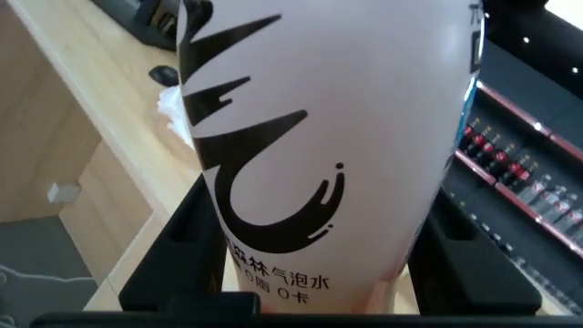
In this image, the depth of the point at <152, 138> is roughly 46.2 cm.
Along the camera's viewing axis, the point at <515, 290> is 6.7 cm out.
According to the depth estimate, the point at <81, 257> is 125.9 cm from the camera.
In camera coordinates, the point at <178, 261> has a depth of 7.5 cm.
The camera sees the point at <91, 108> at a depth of 42.0 cm.
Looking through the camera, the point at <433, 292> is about 8.3 cm away.
